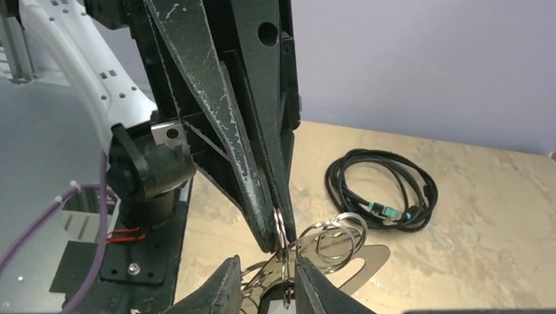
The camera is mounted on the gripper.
foreground pick, point (290, 24) vs point (485, 282)	point (290, 24)
point (91, 299) observed depth (mm)	408
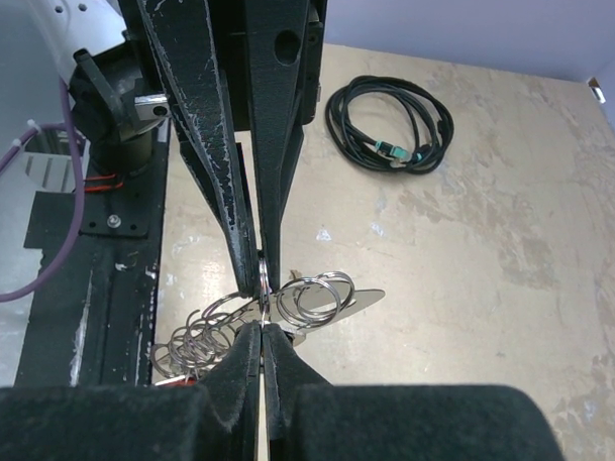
foreground pick, point (481, 242) vs point (529, 159)	point (481, 242)
point (79, 72) observed depth (mm)	345
